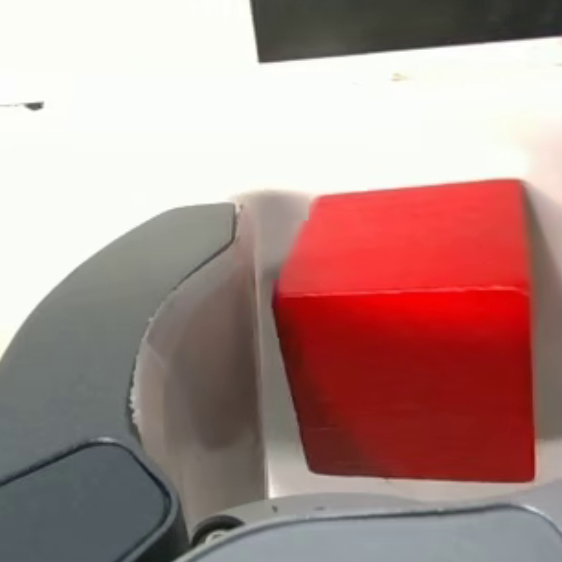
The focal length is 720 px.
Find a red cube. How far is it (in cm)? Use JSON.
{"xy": [408, 327], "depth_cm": 11.1}
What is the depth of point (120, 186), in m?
0.161
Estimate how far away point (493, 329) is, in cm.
10.7
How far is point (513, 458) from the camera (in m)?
0.118
